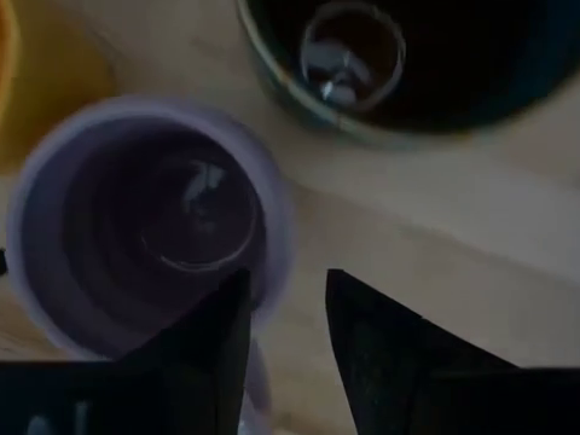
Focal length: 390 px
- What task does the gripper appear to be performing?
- The gripper appears to be reaching towards a lilac mug, possibly to grasp it.
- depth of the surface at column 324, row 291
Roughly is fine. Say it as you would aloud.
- Twenty-two centimetres
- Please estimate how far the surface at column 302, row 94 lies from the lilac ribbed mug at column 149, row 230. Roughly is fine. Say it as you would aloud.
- Twelve centimetres
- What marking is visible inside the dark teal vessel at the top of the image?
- A pale, shiny circular ring
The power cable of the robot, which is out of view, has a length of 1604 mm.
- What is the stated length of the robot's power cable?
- The stated length of the robot's power cable is 1604 mm.
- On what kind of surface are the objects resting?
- The objects are resting on a light-coloured, wood-like surface.
